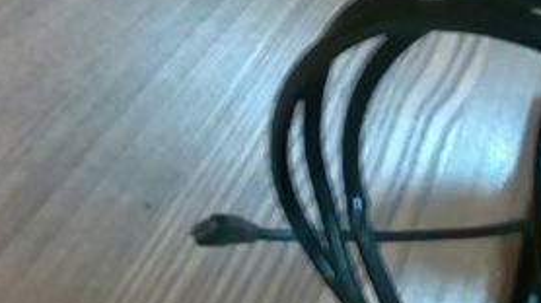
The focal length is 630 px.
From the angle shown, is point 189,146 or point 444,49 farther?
point 444,49

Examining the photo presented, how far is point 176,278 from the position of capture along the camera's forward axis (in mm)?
317

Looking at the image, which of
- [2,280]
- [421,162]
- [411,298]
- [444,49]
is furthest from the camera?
[444,49]

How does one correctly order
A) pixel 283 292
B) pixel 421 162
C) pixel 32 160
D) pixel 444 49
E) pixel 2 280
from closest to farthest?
1. pixel 2 280
2. pixel 32 160
3. pixel 283 292
4. pixel 421 162
5. pixel 444 49

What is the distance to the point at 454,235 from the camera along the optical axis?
1.330ft

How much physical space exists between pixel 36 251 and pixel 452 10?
243mm

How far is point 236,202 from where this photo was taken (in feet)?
1.13

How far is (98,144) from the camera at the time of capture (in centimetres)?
32.4

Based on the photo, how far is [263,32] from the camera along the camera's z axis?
1.289 feet

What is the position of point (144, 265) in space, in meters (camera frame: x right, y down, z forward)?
(-0.058, 0.054, 0.314)

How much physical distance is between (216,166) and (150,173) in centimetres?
3.6

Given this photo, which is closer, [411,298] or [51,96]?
[51,96]

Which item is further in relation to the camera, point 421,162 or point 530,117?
point 530,117

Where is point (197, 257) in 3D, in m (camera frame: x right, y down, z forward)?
(-0.035, 0.053, 0.326)

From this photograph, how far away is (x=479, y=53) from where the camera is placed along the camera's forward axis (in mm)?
483

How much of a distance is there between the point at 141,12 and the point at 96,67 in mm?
44

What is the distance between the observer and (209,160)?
347 millimetres

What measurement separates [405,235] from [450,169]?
69 mm

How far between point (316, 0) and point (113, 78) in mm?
152

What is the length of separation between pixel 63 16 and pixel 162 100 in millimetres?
64

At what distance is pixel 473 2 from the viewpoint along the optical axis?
0.10 meters

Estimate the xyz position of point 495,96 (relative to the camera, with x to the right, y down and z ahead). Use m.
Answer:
(0.176, -0.043, 0.474)

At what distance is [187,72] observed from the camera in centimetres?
36.0
